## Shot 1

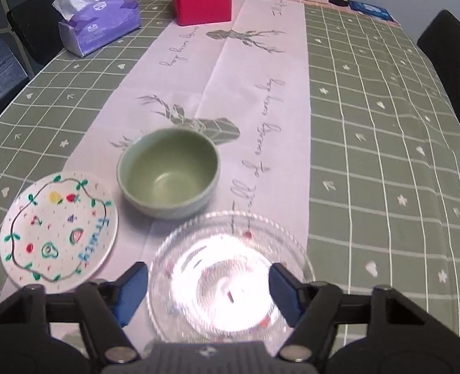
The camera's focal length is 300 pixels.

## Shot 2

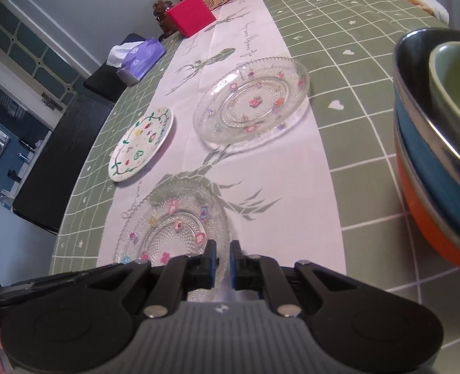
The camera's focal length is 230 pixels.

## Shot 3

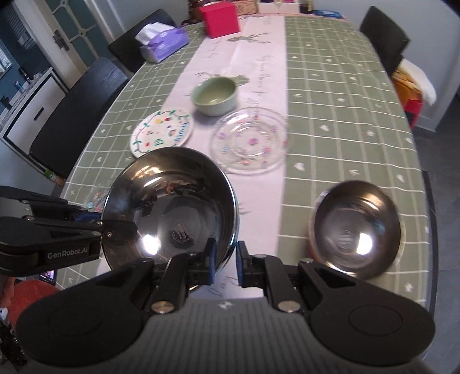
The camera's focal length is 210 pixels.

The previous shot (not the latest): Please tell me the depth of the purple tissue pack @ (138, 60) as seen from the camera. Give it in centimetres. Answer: ~58.2 centimeters
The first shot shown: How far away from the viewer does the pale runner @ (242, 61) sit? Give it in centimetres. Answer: ~48.2 centimeters
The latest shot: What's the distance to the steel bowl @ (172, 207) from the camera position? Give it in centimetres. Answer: ~19.8 centimeters
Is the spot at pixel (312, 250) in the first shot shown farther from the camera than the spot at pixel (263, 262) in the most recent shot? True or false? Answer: true
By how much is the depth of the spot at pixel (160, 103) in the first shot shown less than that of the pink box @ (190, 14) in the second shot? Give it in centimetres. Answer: 15.2 centimeters
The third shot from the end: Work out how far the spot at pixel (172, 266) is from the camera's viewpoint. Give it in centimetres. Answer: ~27.1 centimeters
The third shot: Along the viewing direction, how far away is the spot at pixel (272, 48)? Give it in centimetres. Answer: ~54.0 centimeters
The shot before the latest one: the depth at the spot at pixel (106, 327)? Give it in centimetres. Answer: ~4.4 centimeters
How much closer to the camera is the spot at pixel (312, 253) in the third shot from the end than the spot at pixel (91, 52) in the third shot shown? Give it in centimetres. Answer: 96.1 centimeters
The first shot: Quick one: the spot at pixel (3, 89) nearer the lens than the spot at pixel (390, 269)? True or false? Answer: false
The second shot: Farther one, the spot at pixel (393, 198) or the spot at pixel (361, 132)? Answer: the spot at pixel (361, 132)
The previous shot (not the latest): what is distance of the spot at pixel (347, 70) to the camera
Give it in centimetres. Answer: ~21.0 centimeters
